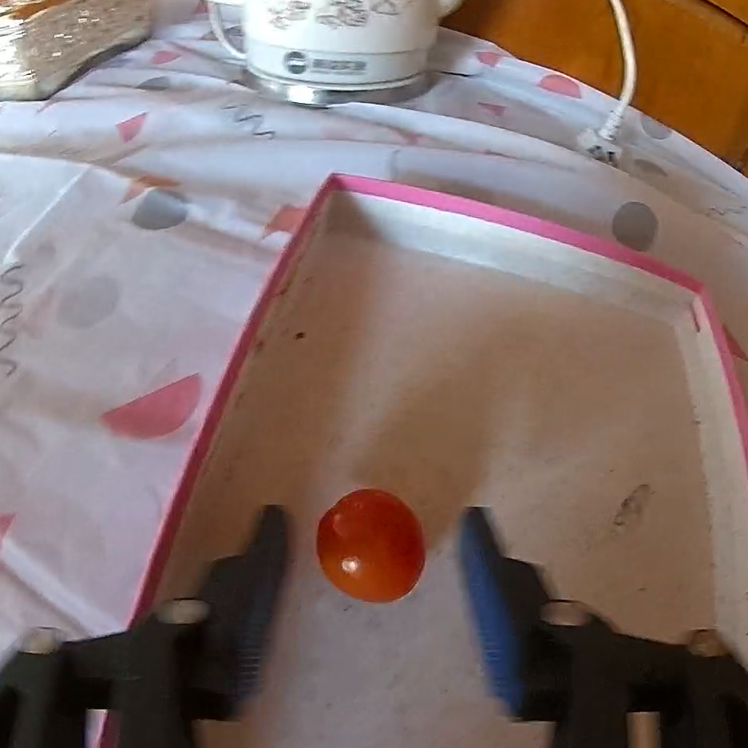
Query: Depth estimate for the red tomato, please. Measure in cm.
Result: 12
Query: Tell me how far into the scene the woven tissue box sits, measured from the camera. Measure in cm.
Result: 28
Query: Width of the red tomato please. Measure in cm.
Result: 3
